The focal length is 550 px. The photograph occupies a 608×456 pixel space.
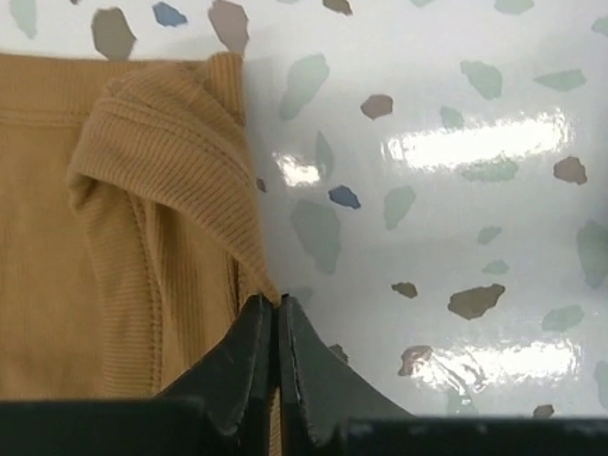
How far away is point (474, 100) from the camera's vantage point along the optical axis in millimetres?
182

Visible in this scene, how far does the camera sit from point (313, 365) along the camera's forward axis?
0.09 meters

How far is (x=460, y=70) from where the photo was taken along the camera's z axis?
18.1 cm

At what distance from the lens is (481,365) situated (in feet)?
0.63

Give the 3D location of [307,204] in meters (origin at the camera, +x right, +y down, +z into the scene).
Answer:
(0.001, -0.008, 0.189)

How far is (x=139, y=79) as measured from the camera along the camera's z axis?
0.556 feet

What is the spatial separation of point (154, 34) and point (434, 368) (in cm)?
15.0

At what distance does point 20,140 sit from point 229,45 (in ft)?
0.26

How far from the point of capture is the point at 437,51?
0.592ft

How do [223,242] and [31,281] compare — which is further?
[31,281]

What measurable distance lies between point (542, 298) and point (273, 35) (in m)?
0.13

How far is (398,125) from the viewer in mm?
184

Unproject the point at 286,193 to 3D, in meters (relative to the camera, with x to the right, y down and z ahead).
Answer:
(-0.006, -0.012, 0.189)

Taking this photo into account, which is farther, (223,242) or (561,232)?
(561,232)

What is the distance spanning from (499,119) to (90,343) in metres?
0.16

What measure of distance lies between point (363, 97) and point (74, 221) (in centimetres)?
10.8

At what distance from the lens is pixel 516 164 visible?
0.602 feet

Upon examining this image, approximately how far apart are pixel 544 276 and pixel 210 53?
134mm

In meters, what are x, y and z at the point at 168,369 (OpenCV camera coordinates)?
(-0.047, 0.050, 0.189)

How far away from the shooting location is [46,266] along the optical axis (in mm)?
192
